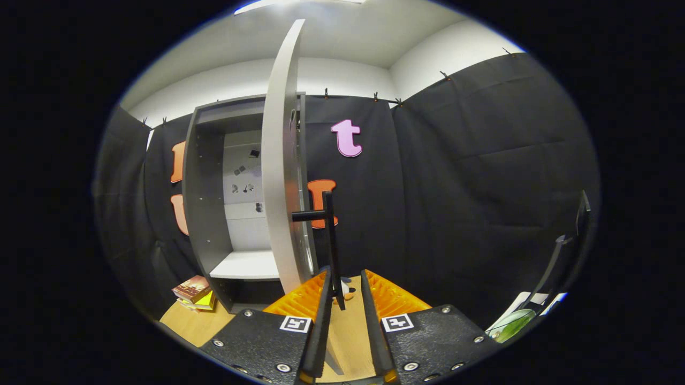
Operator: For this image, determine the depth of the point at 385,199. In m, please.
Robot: 1.077
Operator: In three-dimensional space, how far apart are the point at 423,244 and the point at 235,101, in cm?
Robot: 124.2
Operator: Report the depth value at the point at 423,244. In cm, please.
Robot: 100.0
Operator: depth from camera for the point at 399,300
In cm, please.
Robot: 8.9
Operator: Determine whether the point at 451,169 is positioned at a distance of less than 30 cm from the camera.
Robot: no
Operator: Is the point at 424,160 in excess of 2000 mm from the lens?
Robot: no
